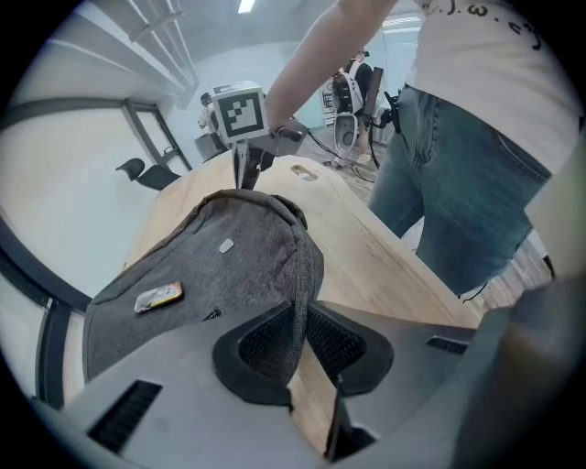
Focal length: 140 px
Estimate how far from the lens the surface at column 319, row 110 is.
2834 millimetres

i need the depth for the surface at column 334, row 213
227 millimetres

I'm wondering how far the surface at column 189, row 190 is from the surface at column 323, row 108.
4027 millimetres

